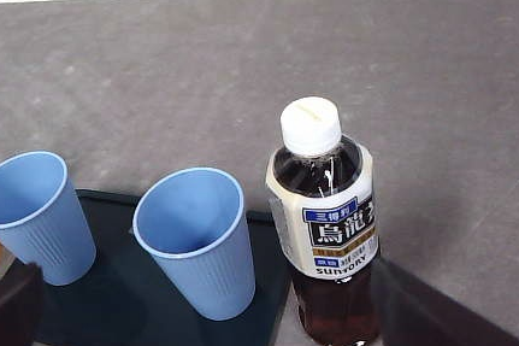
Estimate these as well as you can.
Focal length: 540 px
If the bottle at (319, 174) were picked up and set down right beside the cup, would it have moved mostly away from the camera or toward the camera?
Away from the camera
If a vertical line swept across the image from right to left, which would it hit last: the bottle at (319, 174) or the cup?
The cup
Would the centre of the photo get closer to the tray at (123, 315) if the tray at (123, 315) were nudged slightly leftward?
No
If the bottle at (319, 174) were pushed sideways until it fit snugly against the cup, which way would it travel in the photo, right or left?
Left
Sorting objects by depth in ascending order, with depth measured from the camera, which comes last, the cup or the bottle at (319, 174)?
The cup
